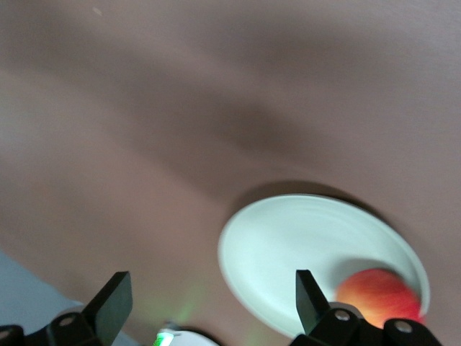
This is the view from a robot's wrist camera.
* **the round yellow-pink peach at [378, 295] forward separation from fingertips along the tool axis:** 0.081 meters
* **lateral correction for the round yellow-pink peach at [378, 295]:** right
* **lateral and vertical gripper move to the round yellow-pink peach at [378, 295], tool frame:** 0.146 meters right and 0.062 meters down
